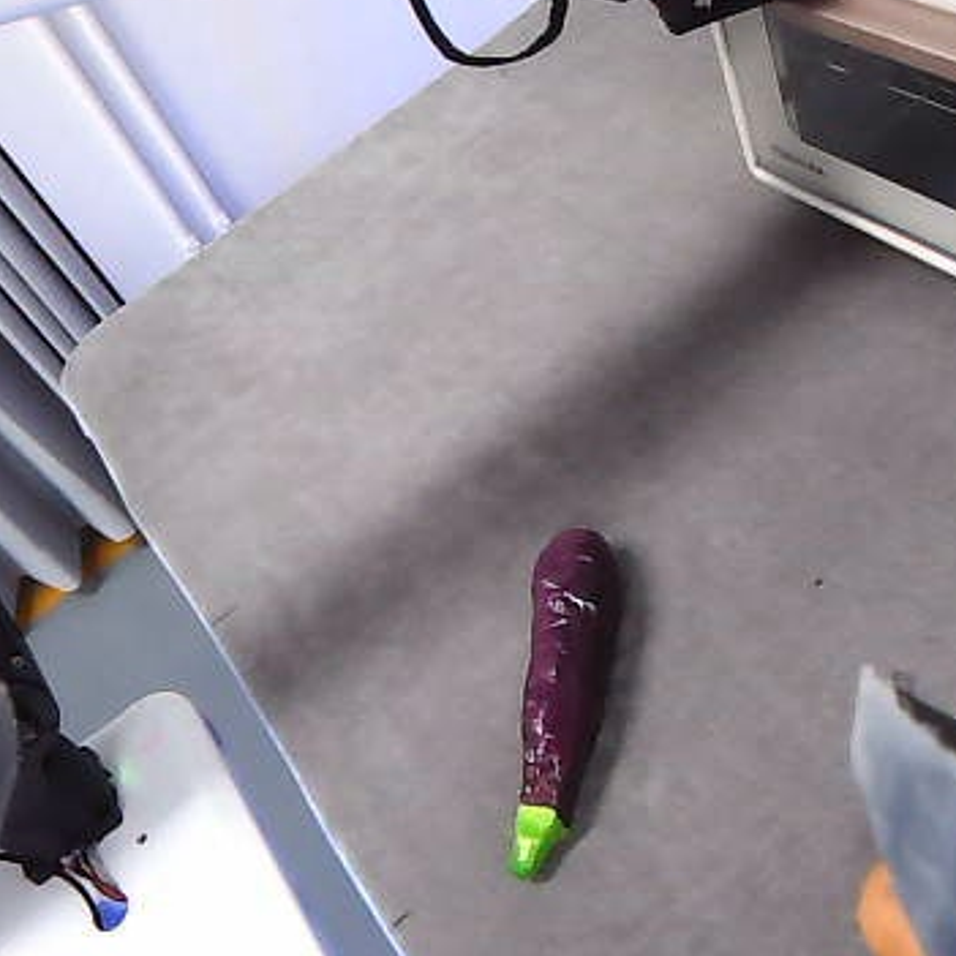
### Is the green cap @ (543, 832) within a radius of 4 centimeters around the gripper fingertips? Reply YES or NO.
YES.

